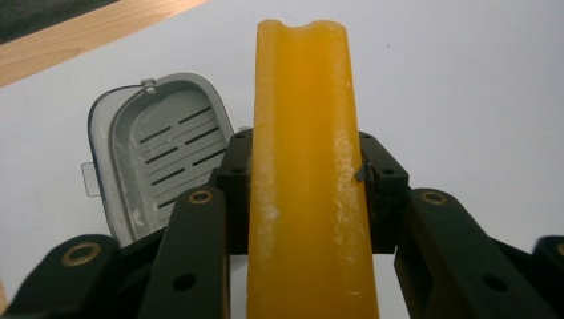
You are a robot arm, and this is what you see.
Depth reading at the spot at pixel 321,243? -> About 73 millimetres.
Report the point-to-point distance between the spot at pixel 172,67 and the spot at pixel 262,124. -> About 203 millimetres.
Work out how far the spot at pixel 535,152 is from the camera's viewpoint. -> About 253 millimetres.
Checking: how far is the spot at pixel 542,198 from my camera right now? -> About 241 millimetres.
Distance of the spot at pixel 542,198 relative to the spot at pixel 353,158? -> About 256 millimetres.
